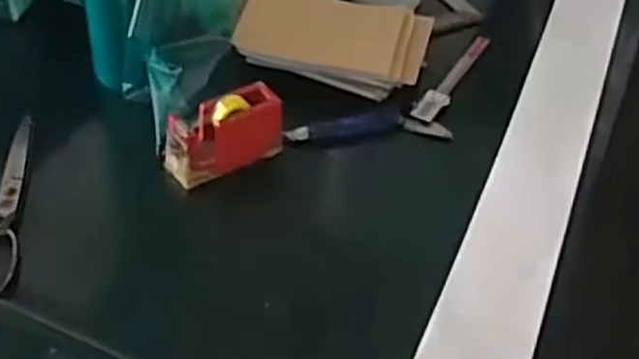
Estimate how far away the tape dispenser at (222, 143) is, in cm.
90.9
